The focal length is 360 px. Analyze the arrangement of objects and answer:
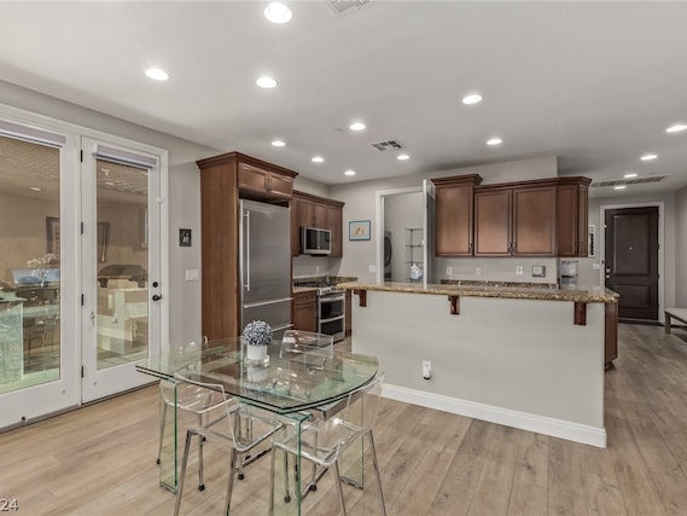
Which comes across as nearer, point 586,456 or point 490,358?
point 586,456

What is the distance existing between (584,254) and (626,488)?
10.8 ft

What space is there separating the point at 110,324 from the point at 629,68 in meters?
4.69

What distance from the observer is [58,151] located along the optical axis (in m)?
2.99

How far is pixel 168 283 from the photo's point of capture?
3.84m

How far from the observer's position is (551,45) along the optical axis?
7.62 feet

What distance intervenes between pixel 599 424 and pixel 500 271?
276 centimetres

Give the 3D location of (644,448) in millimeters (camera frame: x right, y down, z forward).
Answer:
(2087, 1328, 2613)

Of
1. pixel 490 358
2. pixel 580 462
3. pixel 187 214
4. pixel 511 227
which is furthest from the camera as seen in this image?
pixel 511 227

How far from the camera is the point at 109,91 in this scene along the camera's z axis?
2.83 m

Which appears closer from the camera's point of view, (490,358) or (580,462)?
(580,462)

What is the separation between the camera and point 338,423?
6.51 ft

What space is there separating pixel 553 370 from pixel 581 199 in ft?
9.32

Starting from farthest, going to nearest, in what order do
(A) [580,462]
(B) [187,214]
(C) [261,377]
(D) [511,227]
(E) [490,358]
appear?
(D) [511,227], (B) [187,214], (E) [490,358], (A) [580,462], (C) [261,377]

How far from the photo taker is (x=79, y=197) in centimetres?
308

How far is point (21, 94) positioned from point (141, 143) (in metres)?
0.99

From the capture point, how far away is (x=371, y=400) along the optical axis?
202cm

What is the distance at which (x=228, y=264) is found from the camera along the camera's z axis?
156 inches

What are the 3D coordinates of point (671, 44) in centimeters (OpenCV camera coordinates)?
(203, -132, 233)

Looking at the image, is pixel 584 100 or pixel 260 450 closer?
pixel 260 450

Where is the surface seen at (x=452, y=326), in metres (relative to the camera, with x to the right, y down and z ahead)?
(0.95, 0.61, 3.24)

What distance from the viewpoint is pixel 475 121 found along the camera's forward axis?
11.8ft

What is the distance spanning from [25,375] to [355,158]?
13.5 ft
